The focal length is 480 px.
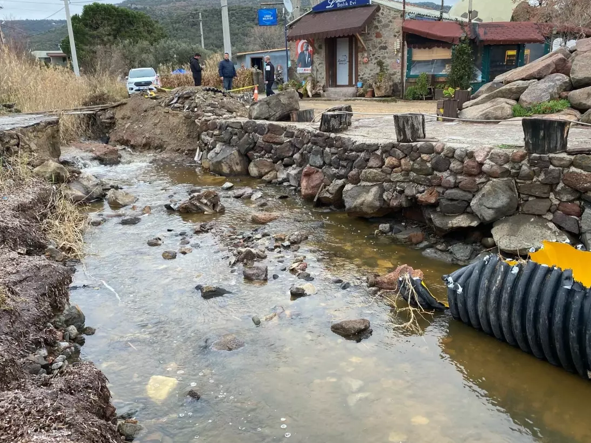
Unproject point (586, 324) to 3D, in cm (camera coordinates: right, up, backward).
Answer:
(217, -77, -363)

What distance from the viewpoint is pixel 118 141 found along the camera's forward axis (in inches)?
542

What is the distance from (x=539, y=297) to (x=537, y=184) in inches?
88.7

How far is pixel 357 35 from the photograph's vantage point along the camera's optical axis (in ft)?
60.9

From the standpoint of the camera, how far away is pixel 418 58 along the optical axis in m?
17.7

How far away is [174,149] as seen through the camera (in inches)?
509

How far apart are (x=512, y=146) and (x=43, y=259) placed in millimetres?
5701

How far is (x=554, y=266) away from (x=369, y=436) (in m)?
2.12

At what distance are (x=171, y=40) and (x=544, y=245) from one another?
37140mm

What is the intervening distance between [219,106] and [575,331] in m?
10.8

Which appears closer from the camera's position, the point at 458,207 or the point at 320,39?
the point at 458,207

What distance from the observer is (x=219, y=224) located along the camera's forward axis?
7.58m

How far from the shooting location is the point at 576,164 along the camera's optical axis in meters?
5.43

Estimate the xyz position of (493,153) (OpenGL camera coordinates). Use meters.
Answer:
(2.46, 0.85, -6.03)

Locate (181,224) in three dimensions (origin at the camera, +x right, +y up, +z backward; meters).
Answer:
(-1.79, -0.05, -7.59)

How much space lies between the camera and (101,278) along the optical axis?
223 inches

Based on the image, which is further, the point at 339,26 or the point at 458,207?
the point at 339,26

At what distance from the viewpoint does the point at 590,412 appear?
3518mm

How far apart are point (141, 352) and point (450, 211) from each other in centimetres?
425

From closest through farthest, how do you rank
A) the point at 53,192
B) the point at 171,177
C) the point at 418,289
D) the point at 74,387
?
the point at 74,387 → the point at 418,289 → the point at 53,192 → the point at 171,177

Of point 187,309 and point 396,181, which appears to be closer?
point 187,309

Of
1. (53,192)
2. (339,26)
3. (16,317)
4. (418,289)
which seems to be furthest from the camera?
(339,26)

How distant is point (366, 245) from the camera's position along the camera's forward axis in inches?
261
